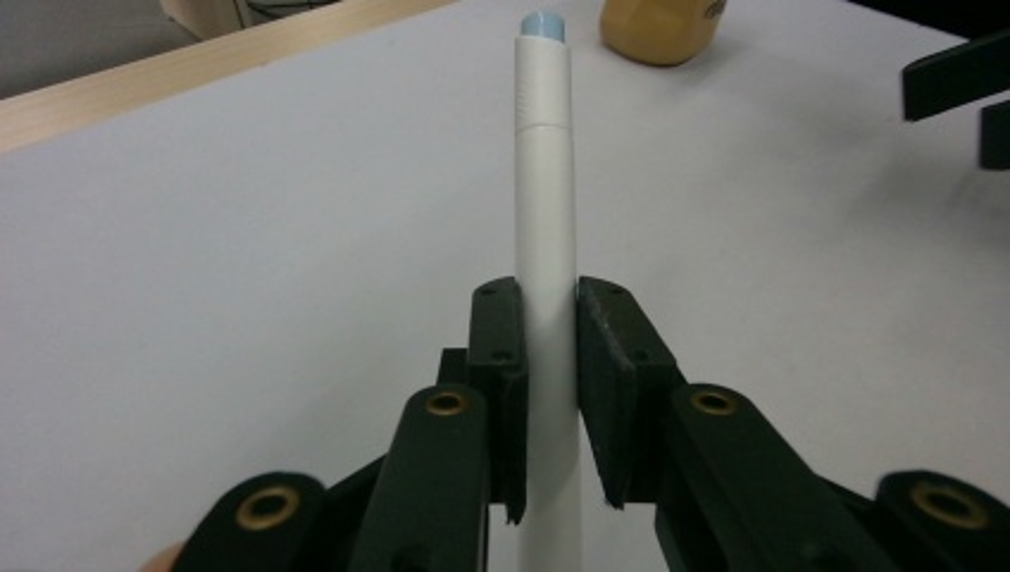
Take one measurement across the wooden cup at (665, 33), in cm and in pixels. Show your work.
True size ≈ 6.8 cm
Opposite edges: (601, 33), (713, 33)
Size in pixels = 713 - 601 = 112 px
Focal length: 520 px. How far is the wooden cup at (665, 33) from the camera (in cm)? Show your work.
Depth = focal length · true size / size in pixels = 520 · 6.8 / 112 = 31.6 cm
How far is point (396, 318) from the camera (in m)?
0.193
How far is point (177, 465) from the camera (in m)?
0.153
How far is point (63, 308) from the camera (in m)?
0.187
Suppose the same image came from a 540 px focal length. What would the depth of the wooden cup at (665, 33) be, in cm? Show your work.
Depth = focal length · true size / size in pixels = 540 · 6.8 / 112 = 32.8 cm
